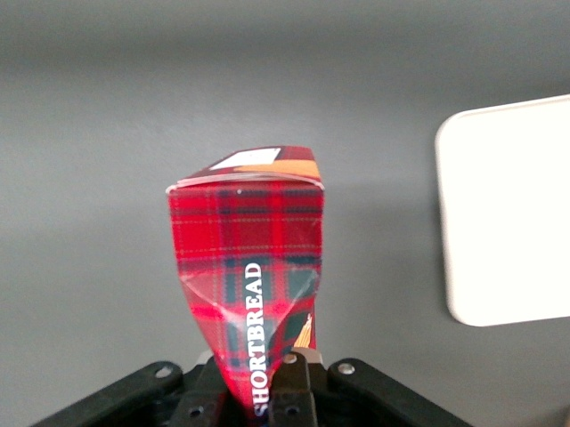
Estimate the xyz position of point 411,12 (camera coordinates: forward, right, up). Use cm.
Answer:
(38.7, 13.9, 23.2)

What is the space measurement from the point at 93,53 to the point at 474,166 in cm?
47.4

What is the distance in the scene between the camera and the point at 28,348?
0.48 m

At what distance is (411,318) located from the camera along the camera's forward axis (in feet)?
1.47

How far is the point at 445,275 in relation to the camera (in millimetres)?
436

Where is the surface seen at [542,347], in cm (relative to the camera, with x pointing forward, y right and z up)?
(44.8, 33.3, -16.9)

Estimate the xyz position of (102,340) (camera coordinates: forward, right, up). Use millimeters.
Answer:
(476, -256, -169)

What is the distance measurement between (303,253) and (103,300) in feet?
1.52

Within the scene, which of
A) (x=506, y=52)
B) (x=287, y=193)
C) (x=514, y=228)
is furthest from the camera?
(x=514, y=228)

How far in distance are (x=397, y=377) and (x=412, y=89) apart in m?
0.37

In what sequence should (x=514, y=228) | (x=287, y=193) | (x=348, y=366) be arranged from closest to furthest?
(x=287, y=193), (x=348, y=366), (x=514, y=228)

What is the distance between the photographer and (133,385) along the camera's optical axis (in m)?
0.10

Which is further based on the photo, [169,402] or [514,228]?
[514,228]

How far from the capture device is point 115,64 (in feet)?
1.35

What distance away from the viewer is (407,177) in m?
0.42

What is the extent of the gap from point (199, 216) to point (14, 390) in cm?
60.5

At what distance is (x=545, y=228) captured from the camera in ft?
1.37

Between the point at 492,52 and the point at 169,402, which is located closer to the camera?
the point at 169,402

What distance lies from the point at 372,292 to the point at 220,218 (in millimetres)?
392

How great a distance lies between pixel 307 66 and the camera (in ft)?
1.32

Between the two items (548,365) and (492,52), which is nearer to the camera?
(492,52)

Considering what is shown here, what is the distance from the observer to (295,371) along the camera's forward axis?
0.11 metres

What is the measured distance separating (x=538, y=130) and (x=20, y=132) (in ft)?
2.06
